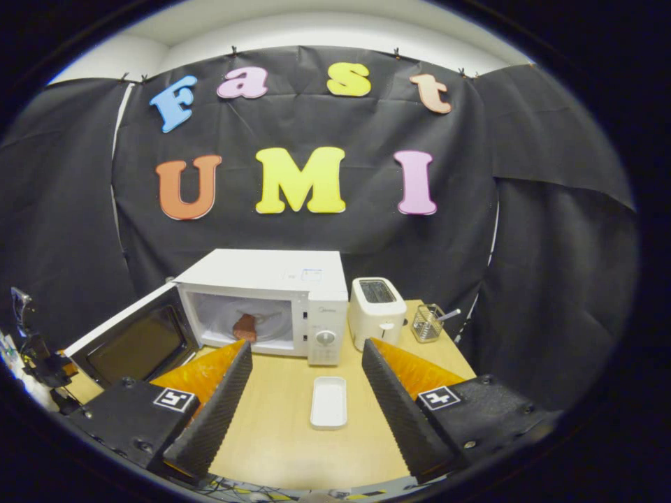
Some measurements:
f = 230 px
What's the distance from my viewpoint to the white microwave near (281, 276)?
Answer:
519 millimetres.
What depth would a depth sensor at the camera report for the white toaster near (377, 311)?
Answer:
548 millimetres.
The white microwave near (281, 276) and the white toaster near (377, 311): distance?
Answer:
263 millimetres.
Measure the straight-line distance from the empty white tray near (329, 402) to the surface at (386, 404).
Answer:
403 millimetres.
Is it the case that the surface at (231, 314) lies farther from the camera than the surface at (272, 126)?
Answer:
No.
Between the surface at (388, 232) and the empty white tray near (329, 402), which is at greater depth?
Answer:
The surface at (388, 232).
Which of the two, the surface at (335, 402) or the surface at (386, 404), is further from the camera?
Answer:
The surface at (335, 402).
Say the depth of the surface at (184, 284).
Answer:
435 millimetres.
